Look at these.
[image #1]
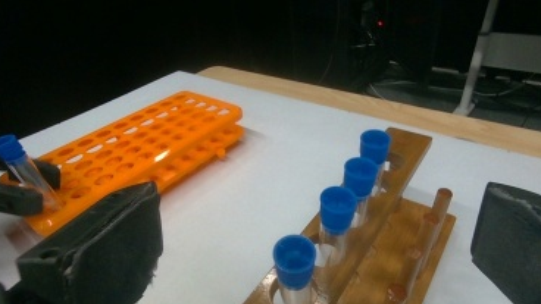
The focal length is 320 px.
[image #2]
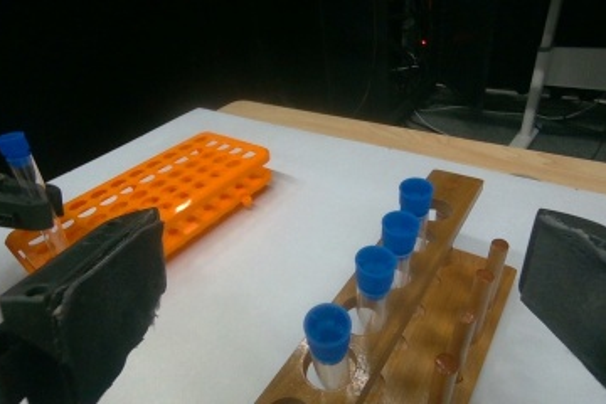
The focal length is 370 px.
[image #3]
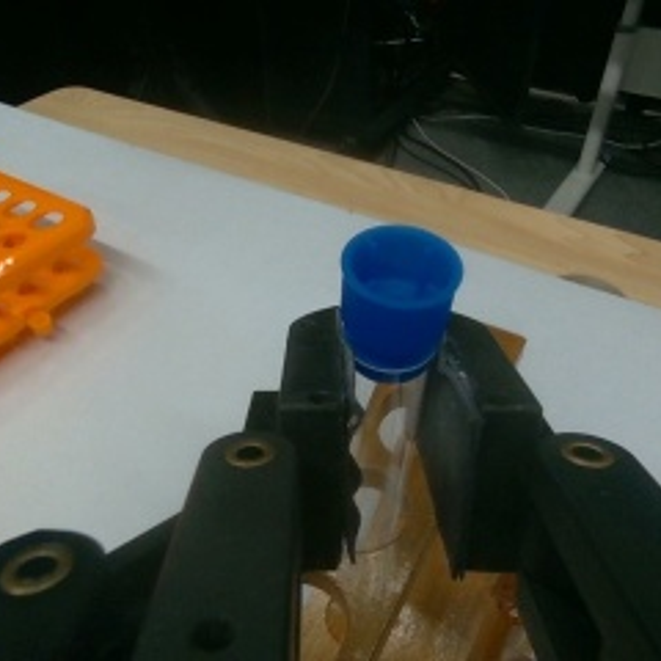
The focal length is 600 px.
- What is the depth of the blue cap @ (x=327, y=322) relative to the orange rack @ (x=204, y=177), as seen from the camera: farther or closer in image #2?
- Closer
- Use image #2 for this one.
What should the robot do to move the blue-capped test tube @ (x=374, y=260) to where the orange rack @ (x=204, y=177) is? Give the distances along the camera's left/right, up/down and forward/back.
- Left 131 mm, then up 49 mm, then forward 227 mm
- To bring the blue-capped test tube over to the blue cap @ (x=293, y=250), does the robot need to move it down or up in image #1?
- Down
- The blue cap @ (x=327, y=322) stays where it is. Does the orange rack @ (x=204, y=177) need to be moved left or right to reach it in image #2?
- Right
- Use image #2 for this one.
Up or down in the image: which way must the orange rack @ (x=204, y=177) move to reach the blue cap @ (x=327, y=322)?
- Down
